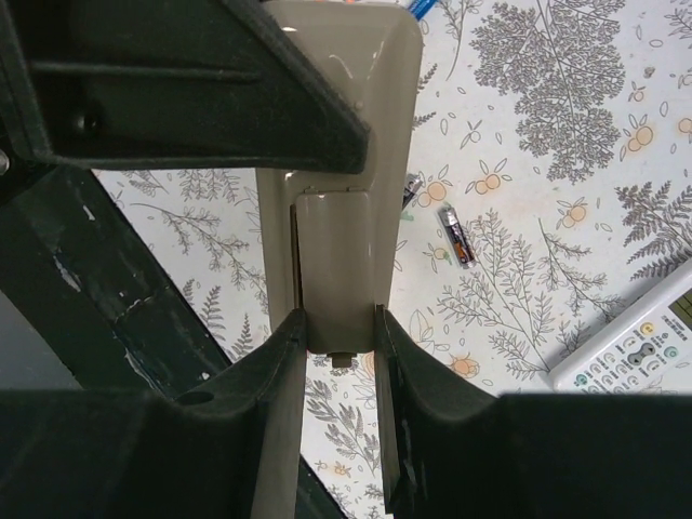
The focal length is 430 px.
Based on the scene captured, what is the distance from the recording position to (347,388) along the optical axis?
0.328 metres

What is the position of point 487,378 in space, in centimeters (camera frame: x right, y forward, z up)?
(10.6, 31.8, -8.6)

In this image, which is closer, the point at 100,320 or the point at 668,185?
the point at 668,185

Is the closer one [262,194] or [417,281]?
[262,194]

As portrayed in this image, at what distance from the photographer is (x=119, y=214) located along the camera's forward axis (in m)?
0.304

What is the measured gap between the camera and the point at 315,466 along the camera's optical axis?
0.351m

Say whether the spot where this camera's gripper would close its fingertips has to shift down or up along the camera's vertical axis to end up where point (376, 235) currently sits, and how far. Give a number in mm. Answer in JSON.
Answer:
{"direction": "up", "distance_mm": 29}

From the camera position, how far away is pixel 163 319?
32.4 cm

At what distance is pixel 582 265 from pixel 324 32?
0.253 m

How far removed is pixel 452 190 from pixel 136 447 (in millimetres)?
270

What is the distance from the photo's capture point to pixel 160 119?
0.361ft

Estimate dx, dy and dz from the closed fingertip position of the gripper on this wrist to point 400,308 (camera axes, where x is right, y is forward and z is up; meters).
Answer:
(0.040, 0.157, -0.013)

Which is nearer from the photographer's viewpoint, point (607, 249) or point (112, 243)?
point (607, 249)

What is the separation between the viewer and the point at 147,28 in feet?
0.319

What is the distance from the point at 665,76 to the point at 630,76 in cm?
2.0

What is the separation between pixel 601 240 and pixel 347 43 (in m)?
0.248

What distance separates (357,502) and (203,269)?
0.234 metres

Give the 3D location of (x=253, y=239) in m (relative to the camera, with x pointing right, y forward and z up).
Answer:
(-0.065, 0.300, 0.017)

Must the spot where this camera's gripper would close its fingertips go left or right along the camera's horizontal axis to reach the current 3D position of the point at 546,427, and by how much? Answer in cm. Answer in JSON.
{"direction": "right", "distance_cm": 1.7}

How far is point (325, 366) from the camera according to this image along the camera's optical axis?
1.065ft

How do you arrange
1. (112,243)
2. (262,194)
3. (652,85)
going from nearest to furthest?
(262,194), (652,85), (112,243)

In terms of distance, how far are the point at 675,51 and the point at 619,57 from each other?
3.1 centimetres

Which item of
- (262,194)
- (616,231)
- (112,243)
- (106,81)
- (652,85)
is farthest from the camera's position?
(112,243)

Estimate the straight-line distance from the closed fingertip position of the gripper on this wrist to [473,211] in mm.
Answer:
169

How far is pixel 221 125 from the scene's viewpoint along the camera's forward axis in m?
0.111

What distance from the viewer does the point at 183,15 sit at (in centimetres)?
9.6

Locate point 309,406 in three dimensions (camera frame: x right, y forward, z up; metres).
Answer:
(-0.029, 0.335, -0.112)
